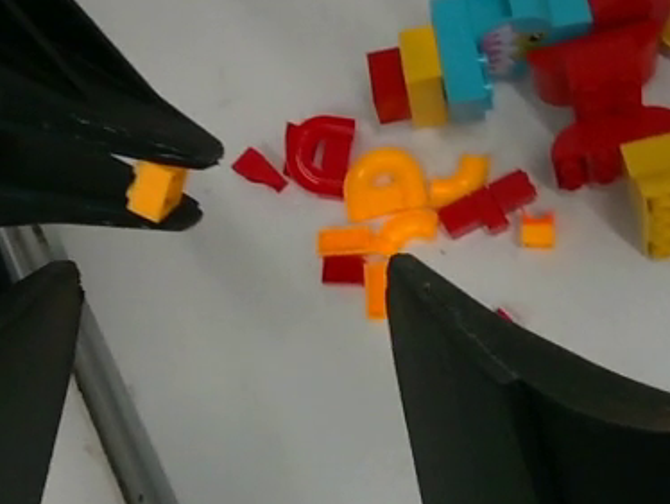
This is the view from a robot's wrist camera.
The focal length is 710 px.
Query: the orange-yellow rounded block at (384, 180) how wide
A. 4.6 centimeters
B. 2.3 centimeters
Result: A
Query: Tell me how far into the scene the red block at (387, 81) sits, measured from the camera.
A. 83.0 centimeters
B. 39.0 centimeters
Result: B
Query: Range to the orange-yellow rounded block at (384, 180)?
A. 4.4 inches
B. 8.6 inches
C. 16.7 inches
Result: C
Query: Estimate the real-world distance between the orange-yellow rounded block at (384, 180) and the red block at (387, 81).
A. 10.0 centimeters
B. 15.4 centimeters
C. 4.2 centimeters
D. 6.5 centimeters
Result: D
